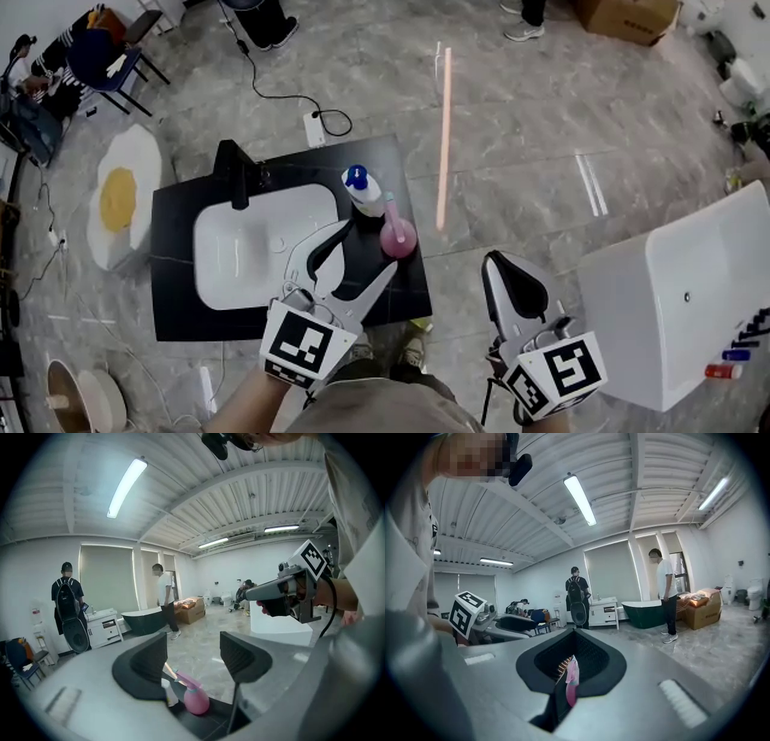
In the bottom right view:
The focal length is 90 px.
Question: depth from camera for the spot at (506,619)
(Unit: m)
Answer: Its depth is about 0.186m.

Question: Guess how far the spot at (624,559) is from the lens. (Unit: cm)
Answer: Roughly 266.7cm from the viewpoint.

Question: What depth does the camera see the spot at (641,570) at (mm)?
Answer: Depth: 2367mm.

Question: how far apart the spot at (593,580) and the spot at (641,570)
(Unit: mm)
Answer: I'd say 1550mm.

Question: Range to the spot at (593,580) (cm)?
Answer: About 302.4cm from the camera.

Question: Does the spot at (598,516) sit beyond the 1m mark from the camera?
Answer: Yep.

